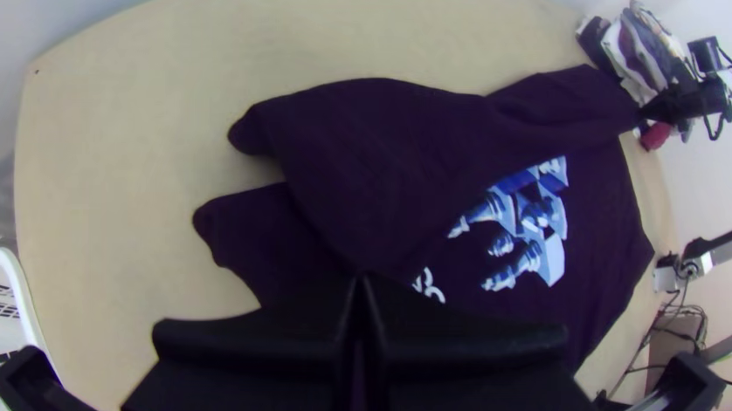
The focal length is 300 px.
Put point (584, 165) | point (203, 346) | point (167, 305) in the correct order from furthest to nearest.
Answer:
point (584, 165) > point (167, 305) > point (203, 346)

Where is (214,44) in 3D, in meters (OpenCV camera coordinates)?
(-0.147, -0.157, 0.237)

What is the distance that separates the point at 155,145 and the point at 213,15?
157 millimetres

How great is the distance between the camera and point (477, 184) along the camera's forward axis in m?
0.261

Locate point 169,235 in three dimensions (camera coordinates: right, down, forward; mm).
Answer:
(-152, 24, 198)

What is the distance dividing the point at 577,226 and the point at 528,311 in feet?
0.469

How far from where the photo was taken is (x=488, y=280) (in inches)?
10.29

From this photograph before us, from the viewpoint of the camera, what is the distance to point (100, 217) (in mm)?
179

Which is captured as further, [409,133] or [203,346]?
[409,133]

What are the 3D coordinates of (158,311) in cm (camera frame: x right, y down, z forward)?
(-16.0, 8.4, 18.3)

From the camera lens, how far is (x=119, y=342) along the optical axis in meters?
0.164

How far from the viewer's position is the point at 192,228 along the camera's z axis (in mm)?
205

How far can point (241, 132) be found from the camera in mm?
219

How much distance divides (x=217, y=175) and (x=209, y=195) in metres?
0.017

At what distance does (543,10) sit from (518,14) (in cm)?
13.3

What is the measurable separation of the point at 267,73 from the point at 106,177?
176mm

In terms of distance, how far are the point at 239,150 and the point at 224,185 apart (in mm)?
31

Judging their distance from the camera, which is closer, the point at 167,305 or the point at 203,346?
the point at 203,346

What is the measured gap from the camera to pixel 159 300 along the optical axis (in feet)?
0.606

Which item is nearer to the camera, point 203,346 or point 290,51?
point 203,346

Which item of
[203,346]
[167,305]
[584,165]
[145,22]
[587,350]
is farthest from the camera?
[584,165]

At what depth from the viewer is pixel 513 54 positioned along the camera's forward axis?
1.193ft

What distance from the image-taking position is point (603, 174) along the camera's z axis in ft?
1.185
